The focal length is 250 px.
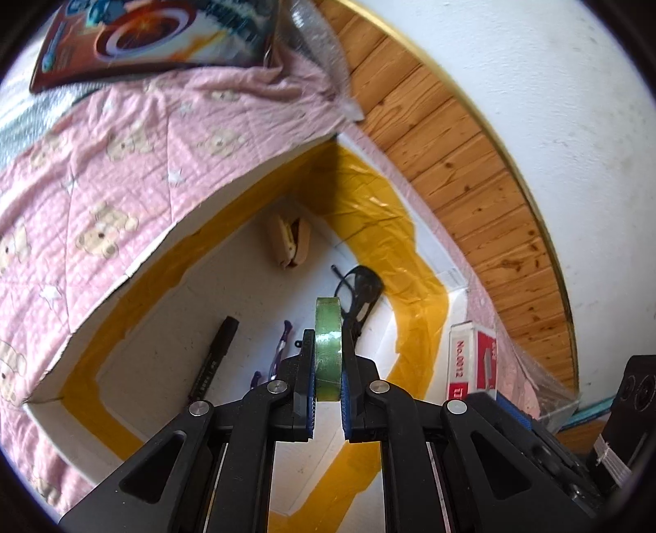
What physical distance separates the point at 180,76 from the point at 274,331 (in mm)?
401

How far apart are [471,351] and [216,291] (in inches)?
8.10

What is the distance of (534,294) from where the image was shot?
0.508 metres

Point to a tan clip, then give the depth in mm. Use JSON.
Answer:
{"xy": [289, 242], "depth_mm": 259}

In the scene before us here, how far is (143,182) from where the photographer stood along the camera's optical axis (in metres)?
0.204

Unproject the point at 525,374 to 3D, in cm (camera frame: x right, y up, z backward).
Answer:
(71.0, -36.5, -63.2)

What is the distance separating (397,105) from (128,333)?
0.570 metres

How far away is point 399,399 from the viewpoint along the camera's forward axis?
7.2 cm

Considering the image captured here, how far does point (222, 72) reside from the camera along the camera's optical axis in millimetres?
280

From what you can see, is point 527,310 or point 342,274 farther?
point 527,310

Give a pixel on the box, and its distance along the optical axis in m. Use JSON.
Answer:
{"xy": [123, 283], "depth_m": 0.084}

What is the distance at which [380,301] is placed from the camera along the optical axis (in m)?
0.334

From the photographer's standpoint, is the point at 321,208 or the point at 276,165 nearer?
the point at 276,165

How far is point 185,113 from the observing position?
0.252m

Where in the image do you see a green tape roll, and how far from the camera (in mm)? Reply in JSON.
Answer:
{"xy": [328, 336], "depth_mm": 95}

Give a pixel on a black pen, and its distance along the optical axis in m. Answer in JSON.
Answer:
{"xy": [215, 357], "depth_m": 0.187}

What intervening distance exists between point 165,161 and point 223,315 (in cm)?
18.5

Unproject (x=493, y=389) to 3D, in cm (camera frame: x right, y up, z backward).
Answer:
(8.9, -6.2, -10.2)

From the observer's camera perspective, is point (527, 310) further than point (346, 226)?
Yes

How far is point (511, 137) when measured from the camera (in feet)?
1.138

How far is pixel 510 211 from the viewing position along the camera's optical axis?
1.438ft
